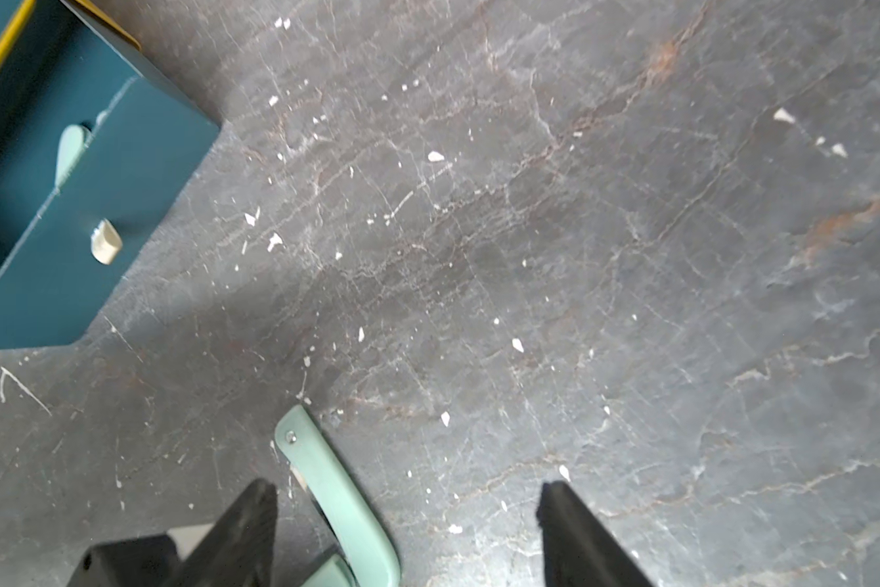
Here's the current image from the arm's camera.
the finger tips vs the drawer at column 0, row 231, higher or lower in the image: Lower.
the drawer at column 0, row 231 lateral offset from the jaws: 33 cm left.
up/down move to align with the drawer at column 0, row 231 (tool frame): 6 cm down.
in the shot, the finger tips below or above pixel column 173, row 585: Above.
